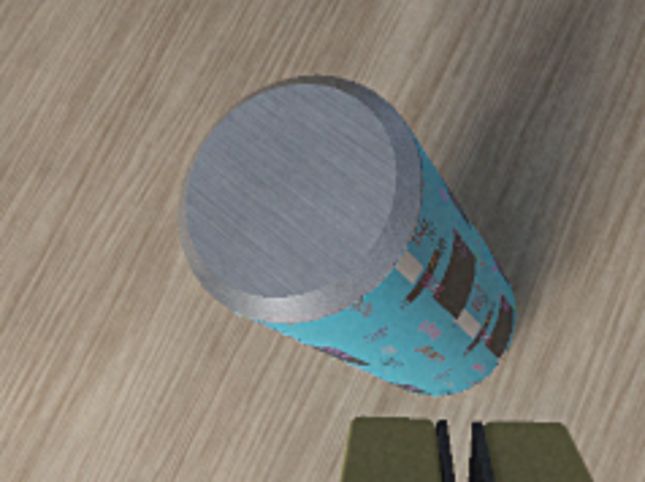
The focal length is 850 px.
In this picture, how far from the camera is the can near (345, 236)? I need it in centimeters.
16.2cm, roughly.
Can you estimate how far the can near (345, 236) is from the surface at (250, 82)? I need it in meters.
roughly 0.195m
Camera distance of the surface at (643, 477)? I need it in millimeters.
The depth is 254mm.
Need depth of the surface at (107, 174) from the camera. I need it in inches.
Around 14.0in.
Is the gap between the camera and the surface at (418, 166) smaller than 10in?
Yes.
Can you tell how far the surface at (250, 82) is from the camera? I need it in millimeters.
The camera is 344mm from the surface at (250, 82).
